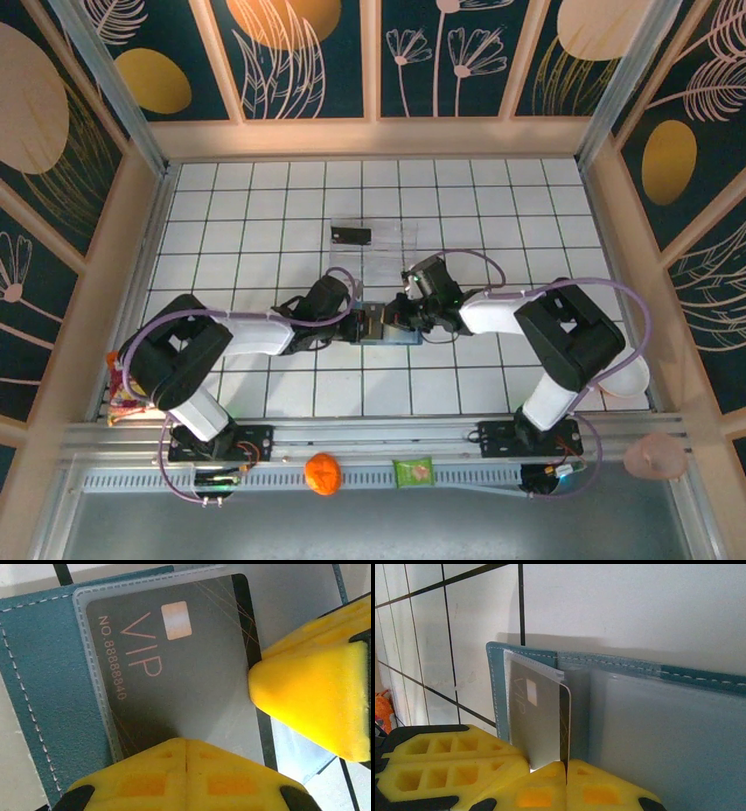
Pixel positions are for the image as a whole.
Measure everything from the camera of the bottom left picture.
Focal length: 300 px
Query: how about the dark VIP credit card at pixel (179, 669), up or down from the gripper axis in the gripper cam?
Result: Up.
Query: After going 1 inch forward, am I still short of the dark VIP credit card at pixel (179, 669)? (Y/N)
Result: N.
